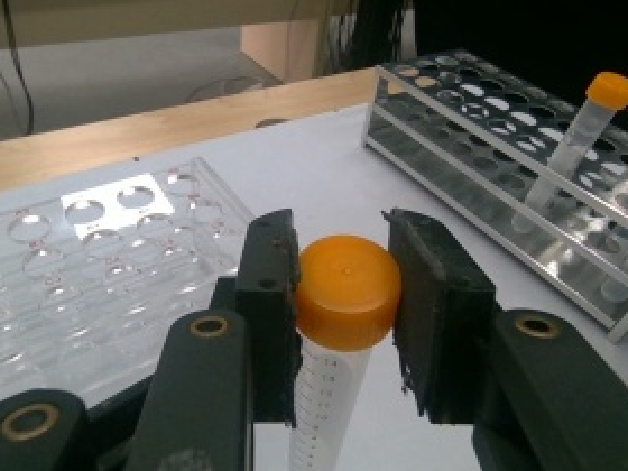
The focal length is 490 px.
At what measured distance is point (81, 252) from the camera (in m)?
0.20

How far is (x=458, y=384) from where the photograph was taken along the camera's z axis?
8.1 centimetres

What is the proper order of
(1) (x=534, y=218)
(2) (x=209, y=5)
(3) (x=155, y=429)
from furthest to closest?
(2) (x=209, y=5) > (1) (x=534, y=218) > (3) (x=155, y=429)

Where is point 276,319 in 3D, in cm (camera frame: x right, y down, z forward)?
(-0.6, 1.3, 7.7)

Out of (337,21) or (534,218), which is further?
(337,21)

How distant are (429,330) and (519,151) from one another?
0.26 meters

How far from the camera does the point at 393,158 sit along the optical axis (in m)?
0.40

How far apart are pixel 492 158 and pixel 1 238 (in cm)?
30.7

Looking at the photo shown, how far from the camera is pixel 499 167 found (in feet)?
1.14

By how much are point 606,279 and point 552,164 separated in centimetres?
7.5

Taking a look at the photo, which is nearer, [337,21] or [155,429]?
[155,429]

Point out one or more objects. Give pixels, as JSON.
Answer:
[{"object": "capped tube", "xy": [335, 357]}, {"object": "clear rack", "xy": [30, 279]}]

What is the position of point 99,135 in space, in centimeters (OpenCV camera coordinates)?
(-19.1, -8.9, 42.6)

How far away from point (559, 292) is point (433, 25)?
1236 millimetres

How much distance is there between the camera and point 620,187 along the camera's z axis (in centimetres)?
29.2

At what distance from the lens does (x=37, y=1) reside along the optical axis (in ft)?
3.99

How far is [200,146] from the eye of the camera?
0.40 meters

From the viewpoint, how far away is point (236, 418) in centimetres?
5.4
